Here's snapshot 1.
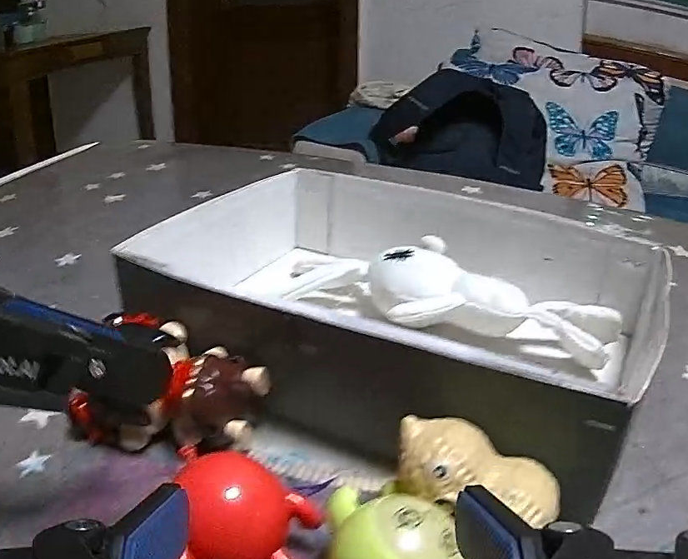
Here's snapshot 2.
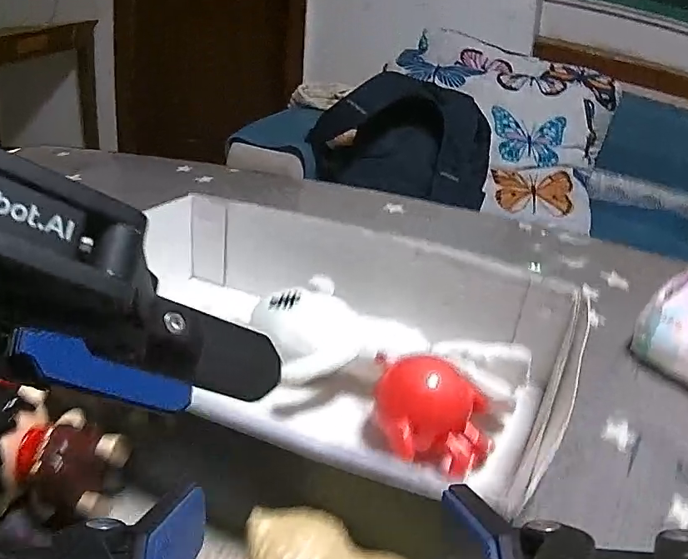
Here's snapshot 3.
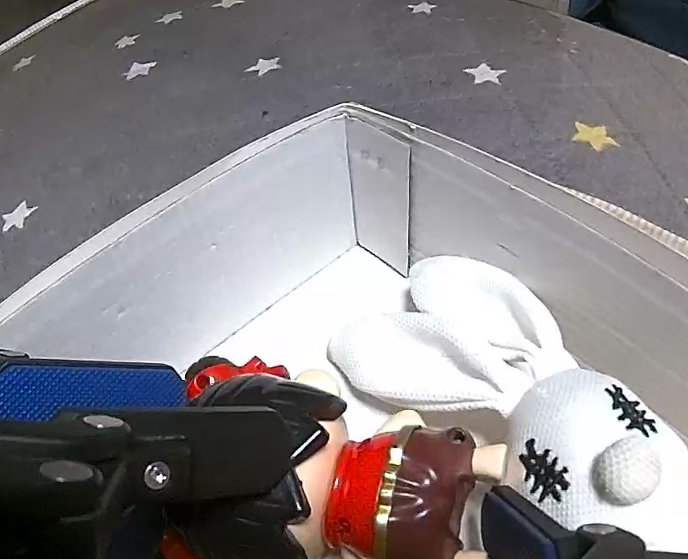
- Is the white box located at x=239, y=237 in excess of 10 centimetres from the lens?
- Yep.
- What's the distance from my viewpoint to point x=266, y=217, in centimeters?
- About 22.0 centimetres.
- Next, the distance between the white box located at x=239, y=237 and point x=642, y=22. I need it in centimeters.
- About 104.9 centimetres.
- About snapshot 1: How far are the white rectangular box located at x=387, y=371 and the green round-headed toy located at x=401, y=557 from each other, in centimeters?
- About 9.3 centimetres.
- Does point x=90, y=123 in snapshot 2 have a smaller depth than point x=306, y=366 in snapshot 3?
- Nope.
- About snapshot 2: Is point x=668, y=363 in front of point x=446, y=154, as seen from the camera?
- Yep.
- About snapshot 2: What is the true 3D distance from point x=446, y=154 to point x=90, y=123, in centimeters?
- About 185.6 centimetres.
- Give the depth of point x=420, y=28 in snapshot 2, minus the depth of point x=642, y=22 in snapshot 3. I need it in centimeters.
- 100.9 centimetres.
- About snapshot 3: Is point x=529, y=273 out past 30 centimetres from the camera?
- Nope.
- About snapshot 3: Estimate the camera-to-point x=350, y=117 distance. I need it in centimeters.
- About 21.3 centimetres.
